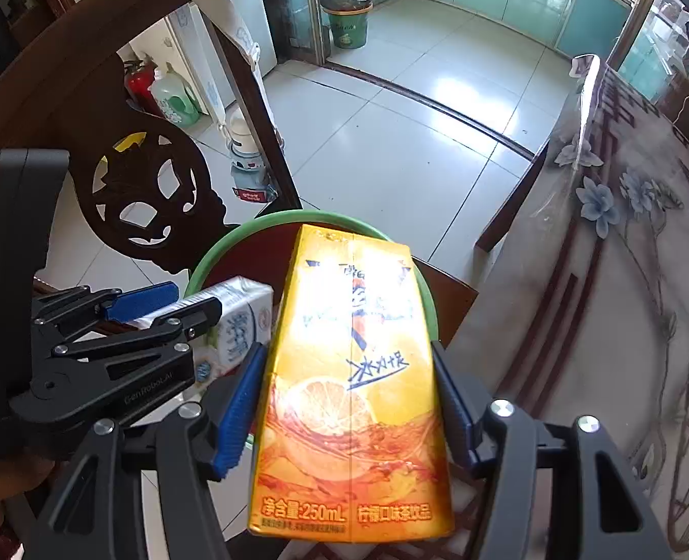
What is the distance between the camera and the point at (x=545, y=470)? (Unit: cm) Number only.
15.8
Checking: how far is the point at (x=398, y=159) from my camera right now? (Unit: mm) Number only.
1138
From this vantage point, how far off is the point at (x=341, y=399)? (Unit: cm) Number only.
9.3
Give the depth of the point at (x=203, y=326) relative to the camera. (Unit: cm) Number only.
16.2
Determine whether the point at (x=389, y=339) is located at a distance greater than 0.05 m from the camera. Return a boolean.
True
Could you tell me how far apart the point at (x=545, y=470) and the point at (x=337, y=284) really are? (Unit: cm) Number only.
20.1
